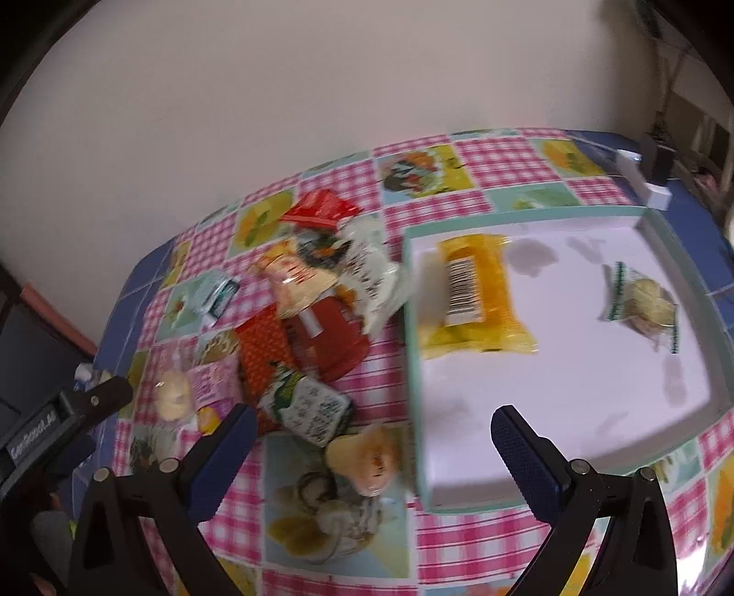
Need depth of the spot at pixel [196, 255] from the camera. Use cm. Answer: Maybe 42.4 centimetres.
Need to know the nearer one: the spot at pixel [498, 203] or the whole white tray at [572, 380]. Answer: The whole white tray at [572, 380], it seems.
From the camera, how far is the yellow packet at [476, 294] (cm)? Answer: It's 17.1 centimetres away.
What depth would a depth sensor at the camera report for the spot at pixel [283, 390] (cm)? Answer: Roughly 19.6 centimetres.
